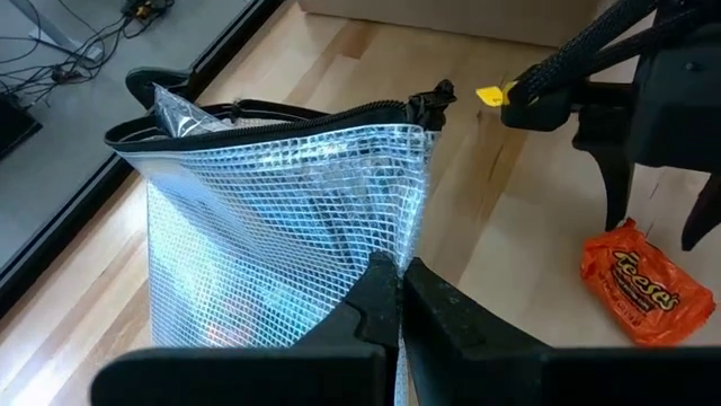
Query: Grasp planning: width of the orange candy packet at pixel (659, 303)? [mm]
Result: 47 mm, roughly.
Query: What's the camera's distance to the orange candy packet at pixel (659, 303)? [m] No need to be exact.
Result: Its depth is about 0.21 m.
